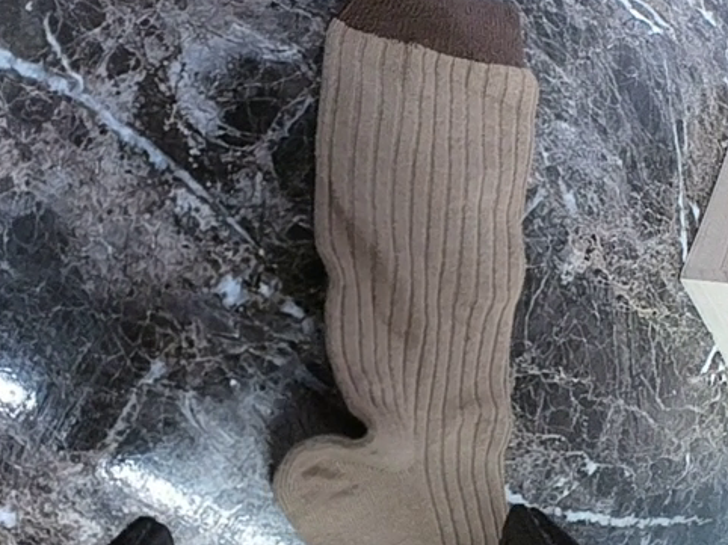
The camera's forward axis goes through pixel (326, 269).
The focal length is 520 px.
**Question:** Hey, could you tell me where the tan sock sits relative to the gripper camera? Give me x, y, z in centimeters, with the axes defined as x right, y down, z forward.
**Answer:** 3.2, -4.2, 16.1

